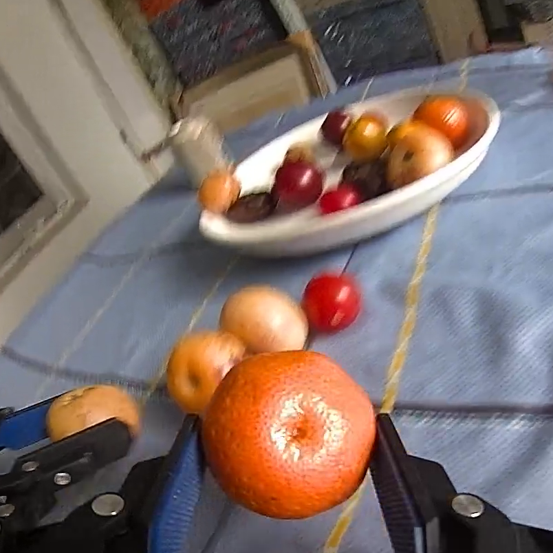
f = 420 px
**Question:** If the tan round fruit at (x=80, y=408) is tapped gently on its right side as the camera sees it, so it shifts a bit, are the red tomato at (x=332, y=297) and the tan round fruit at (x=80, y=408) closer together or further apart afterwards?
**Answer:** Further apart

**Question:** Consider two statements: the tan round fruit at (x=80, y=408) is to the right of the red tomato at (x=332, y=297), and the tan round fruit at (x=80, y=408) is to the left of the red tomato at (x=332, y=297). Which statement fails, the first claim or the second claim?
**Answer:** The first claim

